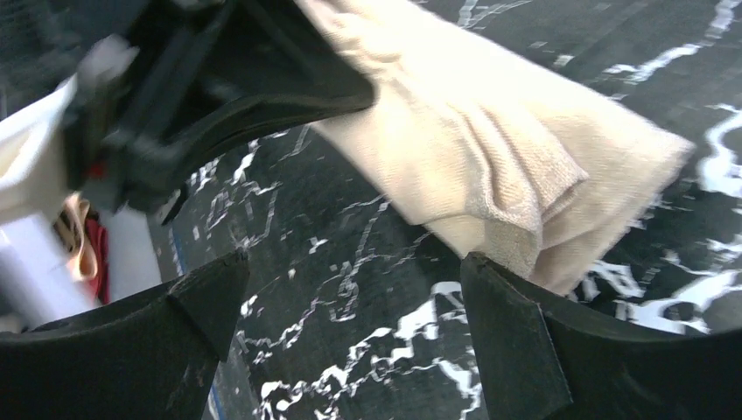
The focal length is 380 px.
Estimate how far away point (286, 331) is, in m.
0.267
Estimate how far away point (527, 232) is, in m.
0.125
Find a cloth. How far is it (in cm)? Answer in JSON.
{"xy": [508, 159], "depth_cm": 12.8}
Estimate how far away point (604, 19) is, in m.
0.134
